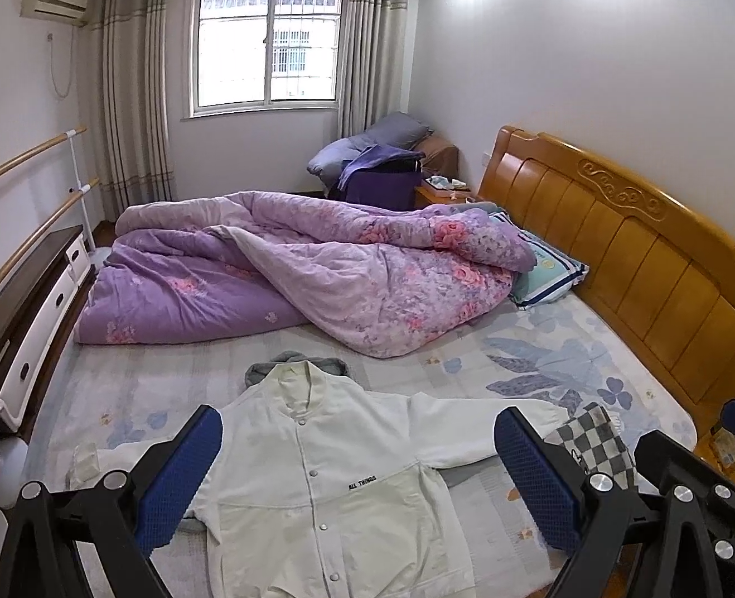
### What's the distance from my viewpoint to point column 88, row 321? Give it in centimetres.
Approximately 83.0 centimetres.

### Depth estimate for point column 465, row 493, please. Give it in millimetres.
Approximately 633 millimetres.

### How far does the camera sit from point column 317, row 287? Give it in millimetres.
Approximately 1007 millimetres.

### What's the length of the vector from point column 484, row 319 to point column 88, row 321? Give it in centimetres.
Approximately 135.3 centimetres.

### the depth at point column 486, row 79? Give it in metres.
Approximately 1.904 metres.

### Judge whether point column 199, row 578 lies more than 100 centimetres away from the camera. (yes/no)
No.

